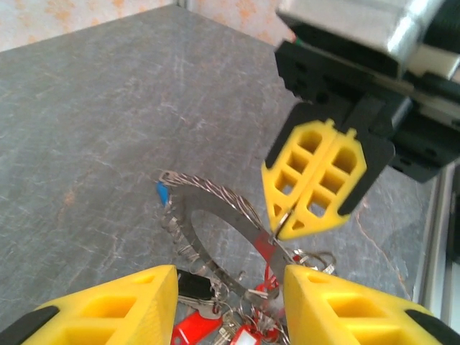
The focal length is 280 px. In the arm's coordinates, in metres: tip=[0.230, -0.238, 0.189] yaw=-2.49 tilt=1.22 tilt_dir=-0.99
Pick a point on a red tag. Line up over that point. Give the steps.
Red tag: at (194, 328)
Going straight down, the gripper lands: below the picture
Offset right in the picture ≈ -0.003 m
Offset up in the picture ≈ 0.029 m
Picture right, in the arm's axes = (cos(yaw), sin(yaw)) = (cos(-2.49), sin(-2.49)) = (-0.795, -0.606)
Picture up, in the arm's axes = (-sin(yaw), cos(yaw)) = (0.606, -0.795)
Move = offset right * picture right + offset up * picture up = -0.003 * (-0.795, -0.606) + 0.029 * (0.606, -0.795) = (0.020, -0.021) m
Target = tip + move = (0.230, -0.238) + (0.020, -0.021) = (0.250, -0.259) m
Distance to move = sqrt(0.020^2 + (-0.021)^2) = 0.029 m
Lined up to begin with (within 0.02 m)? 0.029 >= 0.02, so no
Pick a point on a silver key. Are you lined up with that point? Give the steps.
Silver key: at (231, 326)
Going straight down, the gripper lands: below the picture
Offset right in the picture ≈ 0.028 m
Offset up in the picture ≈ 0.032 m
Picture right, in the arm's axes = (cos(yaw), sin(yaw)) = (cos(-2.49), sin(-2.49)) = (-0.795, -0.606)
Picture up, in the arm's axes = (-sin(yaw), cos(yaw)) = (0.606, -0.795)
Move = offset right * picture right + offset up * picture up = 0.028 * (-0.795, -0.606) + 0.032 * (0.606, -0.795) = (-0.003, -0.042) m
Target = tip + move = (0.230, -0.238) + (-0.003, -0.042) = (0.227, -0.280) m
Distance to move = sqrt((-0.003)^2 + (-0.042)^2) = 0.042 m
Lined up (within 0.02 m)? 0.042 >= 0.02, so no
